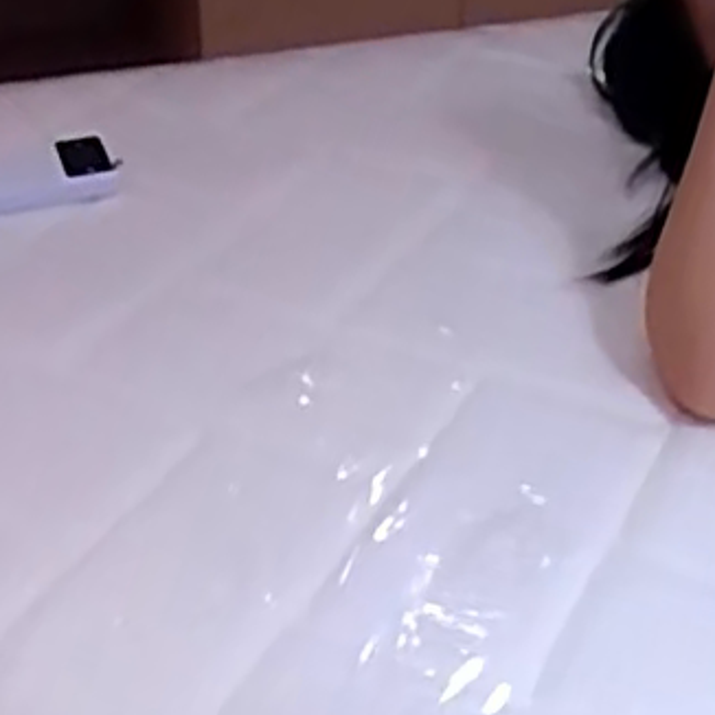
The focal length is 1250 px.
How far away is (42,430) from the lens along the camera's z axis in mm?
685

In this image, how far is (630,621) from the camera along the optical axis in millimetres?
567

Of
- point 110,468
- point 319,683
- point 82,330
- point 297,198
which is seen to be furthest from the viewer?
point 297,198

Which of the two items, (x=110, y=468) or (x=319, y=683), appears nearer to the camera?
(x=319, y=683)

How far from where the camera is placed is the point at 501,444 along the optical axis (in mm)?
654

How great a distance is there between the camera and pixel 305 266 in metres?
0.821

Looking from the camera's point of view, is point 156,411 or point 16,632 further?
point 156,411

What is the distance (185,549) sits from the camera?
1.956 feet

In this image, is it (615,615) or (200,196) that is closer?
(615,615)

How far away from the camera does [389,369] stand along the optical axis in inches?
28.35

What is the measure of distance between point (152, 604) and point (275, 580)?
5.6cm

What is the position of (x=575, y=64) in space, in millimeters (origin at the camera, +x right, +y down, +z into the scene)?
(188, -252, 1056)

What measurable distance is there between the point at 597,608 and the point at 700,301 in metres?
0.248

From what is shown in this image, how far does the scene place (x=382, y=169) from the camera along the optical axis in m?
0.934

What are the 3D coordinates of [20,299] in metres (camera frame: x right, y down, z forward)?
(-0.213, -0.037, 0.793)

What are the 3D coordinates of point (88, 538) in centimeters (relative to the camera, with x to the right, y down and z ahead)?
(-12.9, 8.7, 61.1)

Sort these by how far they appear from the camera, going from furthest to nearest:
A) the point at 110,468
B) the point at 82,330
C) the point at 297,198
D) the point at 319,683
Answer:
1. the point at 297,198
2. the point at 82,330
3. the point at 110,468
4. the point at 319,683

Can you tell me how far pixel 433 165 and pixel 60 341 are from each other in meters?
0.317

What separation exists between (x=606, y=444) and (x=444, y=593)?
147 mm

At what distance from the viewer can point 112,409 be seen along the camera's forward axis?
70.2cm

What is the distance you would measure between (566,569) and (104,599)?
211 millimetres

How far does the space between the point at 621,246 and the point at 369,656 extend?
1.231 ft

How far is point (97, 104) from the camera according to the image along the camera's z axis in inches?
40.83
